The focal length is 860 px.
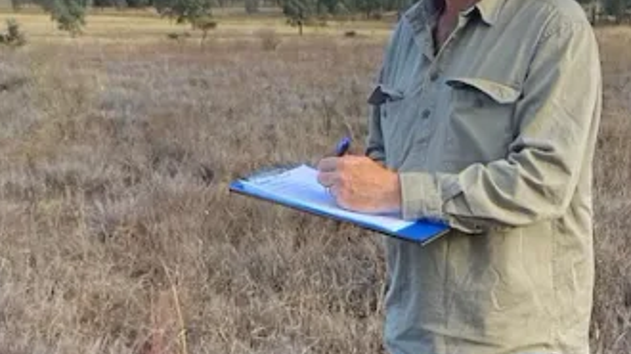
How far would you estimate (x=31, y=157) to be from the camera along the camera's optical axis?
921 cm

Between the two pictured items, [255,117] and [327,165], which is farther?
[255,117]

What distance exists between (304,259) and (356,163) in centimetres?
362

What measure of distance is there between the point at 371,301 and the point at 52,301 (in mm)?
1686

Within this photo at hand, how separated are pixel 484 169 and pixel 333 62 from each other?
19691 millimetres

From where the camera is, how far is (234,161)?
8.49m

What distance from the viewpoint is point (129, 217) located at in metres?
6.69

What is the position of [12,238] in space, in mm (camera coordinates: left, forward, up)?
(1988, 6326, -396)

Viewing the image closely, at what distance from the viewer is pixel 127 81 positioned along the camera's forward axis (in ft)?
59.5

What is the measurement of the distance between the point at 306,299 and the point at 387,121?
2637mm

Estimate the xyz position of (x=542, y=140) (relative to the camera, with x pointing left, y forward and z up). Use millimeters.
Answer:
(-443, 1650, 70)

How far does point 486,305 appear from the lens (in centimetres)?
182

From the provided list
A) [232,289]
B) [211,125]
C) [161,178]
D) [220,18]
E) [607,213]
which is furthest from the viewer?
[220,18]

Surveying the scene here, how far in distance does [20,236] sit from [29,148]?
3.44m

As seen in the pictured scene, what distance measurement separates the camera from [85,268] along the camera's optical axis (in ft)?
18.1

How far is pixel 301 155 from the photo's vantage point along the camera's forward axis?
8647 mm

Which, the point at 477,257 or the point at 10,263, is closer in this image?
the point at 477,257

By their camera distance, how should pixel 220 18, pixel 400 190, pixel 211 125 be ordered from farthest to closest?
pixel 220 18 > pixel 211 125 > pixel 400 190

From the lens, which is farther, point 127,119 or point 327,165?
point 127,119

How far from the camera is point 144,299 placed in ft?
16.5

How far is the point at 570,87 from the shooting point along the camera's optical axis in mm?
1682

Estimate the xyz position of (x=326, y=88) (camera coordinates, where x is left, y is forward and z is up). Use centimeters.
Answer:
(-21, 1502, 152)

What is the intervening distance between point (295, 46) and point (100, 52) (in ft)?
19.5
